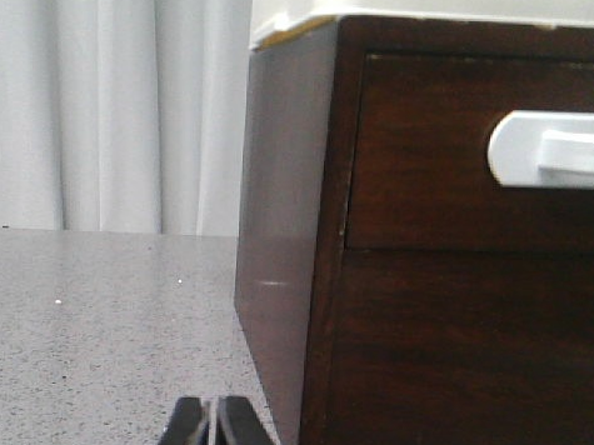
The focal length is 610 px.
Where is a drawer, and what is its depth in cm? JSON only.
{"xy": [425, 188], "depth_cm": 26.5}
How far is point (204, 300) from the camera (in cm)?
54.9
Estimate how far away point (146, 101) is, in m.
0.727
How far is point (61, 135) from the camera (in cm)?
75.2
